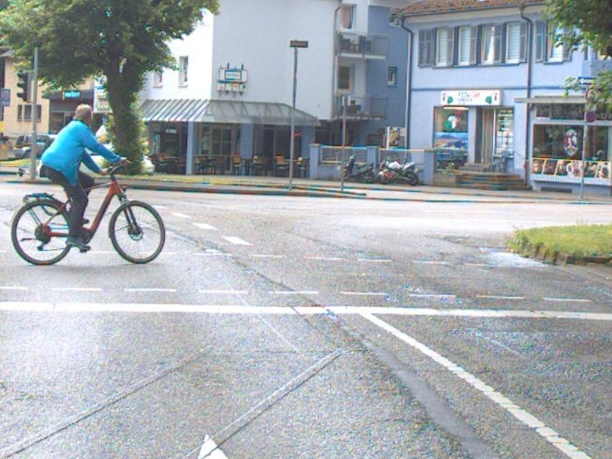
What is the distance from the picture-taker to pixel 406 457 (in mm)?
6852

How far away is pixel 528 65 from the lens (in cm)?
5565

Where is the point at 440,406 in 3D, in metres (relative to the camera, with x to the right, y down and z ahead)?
(0.78, 0.97, 7.94)

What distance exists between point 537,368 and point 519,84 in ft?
156

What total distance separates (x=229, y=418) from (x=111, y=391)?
1.12m

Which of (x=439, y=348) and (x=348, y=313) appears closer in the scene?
(x=439, y=348)

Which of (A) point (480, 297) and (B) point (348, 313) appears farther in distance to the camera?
(A) point (480, 297)

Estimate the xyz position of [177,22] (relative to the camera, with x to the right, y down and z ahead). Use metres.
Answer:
(-4.27, -6.52, 45.15)

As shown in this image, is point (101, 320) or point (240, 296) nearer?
point (101, 320)

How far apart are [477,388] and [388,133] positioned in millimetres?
52737

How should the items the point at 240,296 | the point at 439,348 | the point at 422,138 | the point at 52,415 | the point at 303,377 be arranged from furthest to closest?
the point at 422,138, the point at 240,296, the point at 439,348, the point at 303,377, the point at 52,415

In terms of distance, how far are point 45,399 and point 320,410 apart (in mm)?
1653

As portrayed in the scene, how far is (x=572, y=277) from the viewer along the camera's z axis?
16.6m

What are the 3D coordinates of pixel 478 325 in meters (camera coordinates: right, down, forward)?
(1.46, 0.77, 11.66)

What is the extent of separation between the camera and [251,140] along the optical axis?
212 ft

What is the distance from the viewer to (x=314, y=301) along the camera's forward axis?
12920 millimetres

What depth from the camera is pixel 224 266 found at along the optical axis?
1603 cm

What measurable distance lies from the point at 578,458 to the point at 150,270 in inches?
363

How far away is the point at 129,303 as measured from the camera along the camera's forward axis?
12.4 m

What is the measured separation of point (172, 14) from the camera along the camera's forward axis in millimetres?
45289

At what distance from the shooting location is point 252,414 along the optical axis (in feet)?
25.3

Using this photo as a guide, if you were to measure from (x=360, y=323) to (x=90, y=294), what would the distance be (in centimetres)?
292

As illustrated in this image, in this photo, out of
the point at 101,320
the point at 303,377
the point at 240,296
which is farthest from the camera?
the point at 240,296
